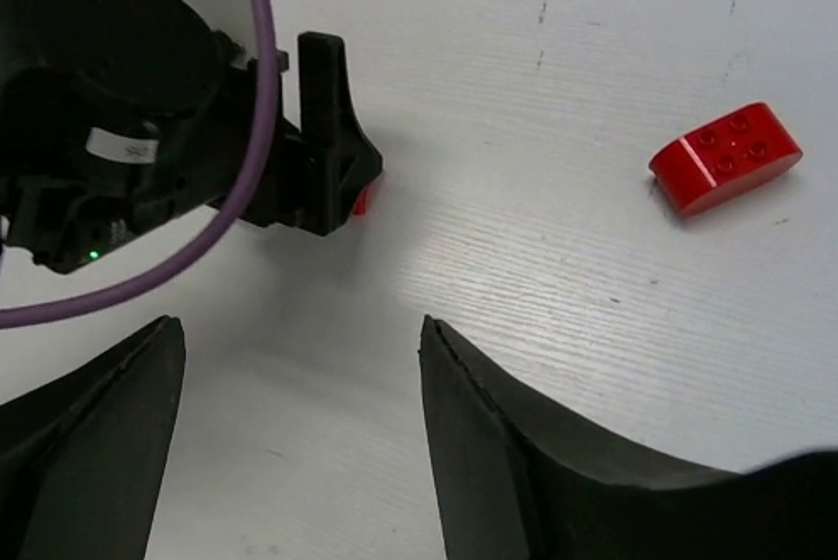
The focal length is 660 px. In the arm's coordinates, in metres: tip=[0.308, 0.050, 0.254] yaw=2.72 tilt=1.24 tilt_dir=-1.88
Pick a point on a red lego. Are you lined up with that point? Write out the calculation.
Red lego: pixel (740, 151)
Spot straight below the gripper: (454, 427)
Gap right in the image ~ 0.152 m
Gap up in the image ~ 0.124 m
Image right, in the arm's axes = (cos(yaw), sin(yaw)) = (cos(2.72), sin(2.72)) = (-0.912, 0.409)
Image up, in the arm's axes = (-sin(yaw), cos(yaw)) = (-0.409, -0.912)
Move = gap right * image right + gap up * image up = 0.152 * (-0.912, 0.409) + 0.124 * (-0.409, -0.912) = (-0.189, -0.051) m
Target = tip + move = (0.308, 0.050) + (-0.189, -0.051) = (0.119, -0.001) m
Distance to move = sqrt((-0.189)**2 + (-0.051)**2) = 0.196 m
Lined up (within 0.02 m)? 0.196 >= 0.02, so no
